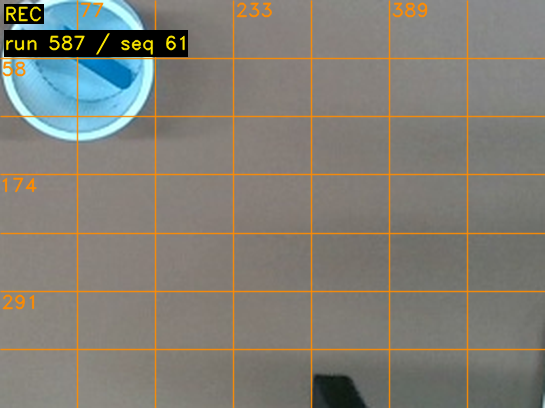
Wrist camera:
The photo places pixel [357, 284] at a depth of 615 mm.
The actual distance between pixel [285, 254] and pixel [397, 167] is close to 105 mm.
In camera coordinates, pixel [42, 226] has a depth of 563 mm.
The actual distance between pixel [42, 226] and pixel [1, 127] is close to 81 mm.
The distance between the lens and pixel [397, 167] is 590 mm.
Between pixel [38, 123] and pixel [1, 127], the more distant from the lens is pixel [1, 127].
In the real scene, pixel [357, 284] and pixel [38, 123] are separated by 285 mm, point to point.
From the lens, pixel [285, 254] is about 599 mm away.
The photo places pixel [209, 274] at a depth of 595 mm.
